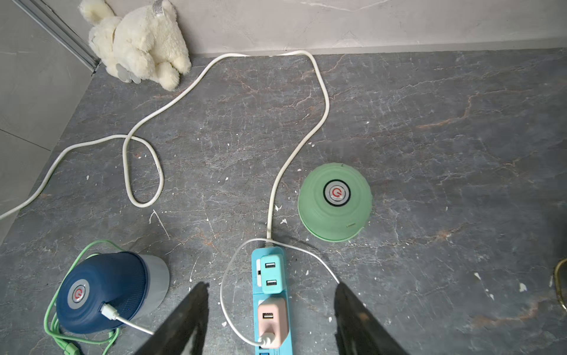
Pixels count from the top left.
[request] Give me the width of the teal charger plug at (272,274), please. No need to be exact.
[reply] From the image, the width of the teal charger plug at (272,274) is estimated at 3 cm.
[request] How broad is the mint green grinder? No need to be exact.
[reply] The real width of the mint green grinder is roughly 8 cm.
